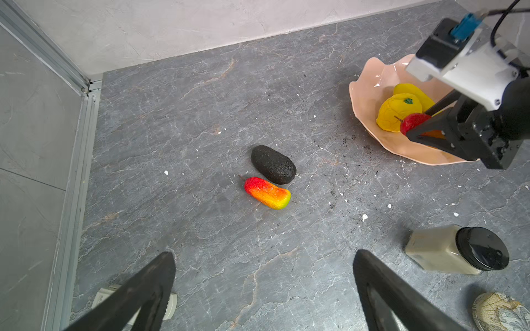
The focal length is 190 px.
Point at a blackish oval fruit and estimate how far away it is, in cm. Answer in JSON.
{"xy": [273, 168], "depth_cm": 32.4}
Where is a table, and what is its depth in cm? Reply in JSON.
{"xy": [171, 115], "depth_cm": 43.2}
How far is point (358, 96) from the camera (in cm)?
40.7
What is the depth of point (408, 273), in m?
0.289
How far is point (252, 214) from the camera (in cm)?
33.0
